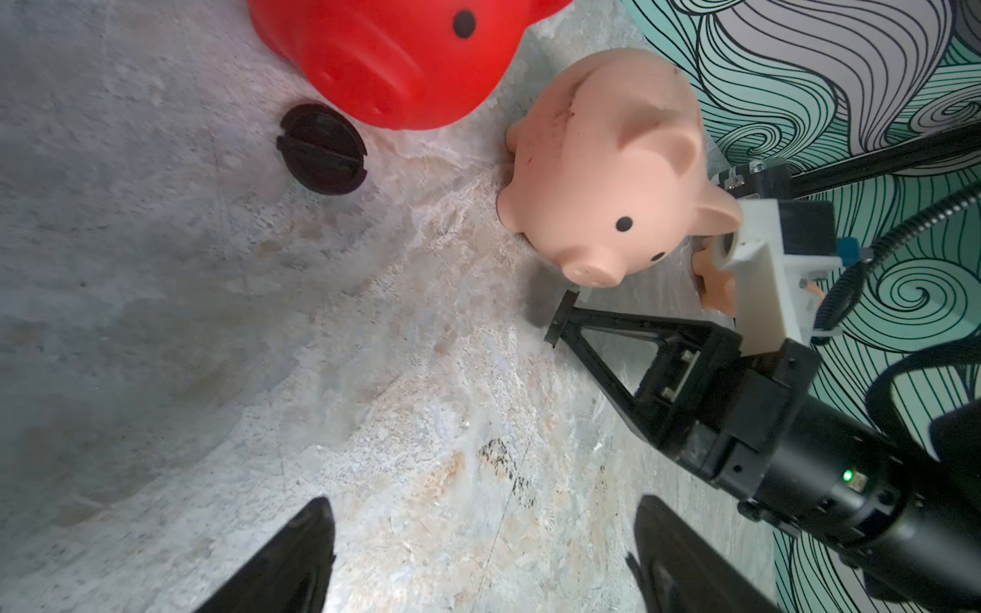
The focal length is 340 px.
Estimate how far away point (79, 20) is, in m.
0.111
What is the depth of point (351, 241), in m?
0.158
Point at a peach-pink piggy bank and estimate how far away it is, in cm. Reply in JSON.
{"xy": [611, 192], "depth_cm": 16.2}
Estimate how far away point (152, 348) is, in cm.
11.5
